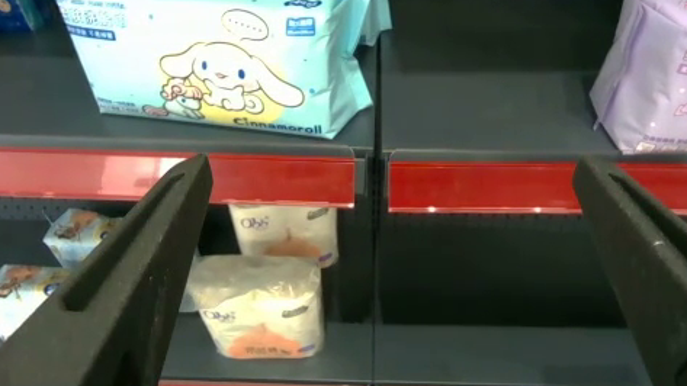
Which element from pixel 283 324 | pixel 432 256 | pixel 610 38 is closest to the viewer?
pixel 610 38

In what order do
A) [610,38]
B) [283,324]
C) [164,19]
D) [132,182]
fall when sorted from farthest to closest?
[283,324] → [610,38] → [132,182] → [164,19]

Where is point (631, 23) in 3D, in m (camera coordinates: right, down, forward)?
(0.204, -0.120, 0.330)

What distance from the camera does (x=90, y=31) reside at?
1.136ft

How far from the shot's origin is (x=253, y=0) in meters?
0.321

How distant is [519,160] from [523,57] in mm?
163

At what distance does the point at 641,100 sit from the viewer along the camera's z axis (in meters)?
0.333

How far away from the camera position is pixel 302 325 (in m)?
0.608

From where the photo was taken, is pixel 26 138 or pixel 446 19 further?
pixel 446 19

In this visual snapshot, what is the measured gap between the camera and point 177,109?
0.373 metres

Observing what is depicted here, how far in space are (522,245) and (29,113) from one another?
70.3cm

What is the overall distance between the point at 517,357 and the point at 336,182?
0.472 m

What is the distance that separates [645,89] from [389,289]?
49.8cm

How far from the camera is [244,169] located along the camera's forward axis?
0.363 metres

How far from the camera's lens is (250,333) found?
24.20 inches

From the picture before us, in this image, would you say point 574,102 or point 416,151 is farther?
point 574,102

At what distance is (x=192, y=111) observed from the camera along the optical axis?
1.215ft

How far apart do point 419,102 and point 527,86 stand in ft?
0.345

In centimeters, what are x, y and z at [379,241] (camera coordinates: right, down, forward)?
(6.1, 8.2, 80.3)

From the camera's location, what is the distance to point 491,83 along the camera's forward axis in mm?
434

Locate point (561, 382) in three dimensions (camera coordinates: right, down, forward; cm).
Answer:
(30.0, 26.1, 65.0)

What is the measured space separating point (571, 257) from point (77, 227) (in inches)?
30.86

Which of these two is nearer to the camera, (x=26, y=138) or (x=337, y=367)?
(x=26, y=138)
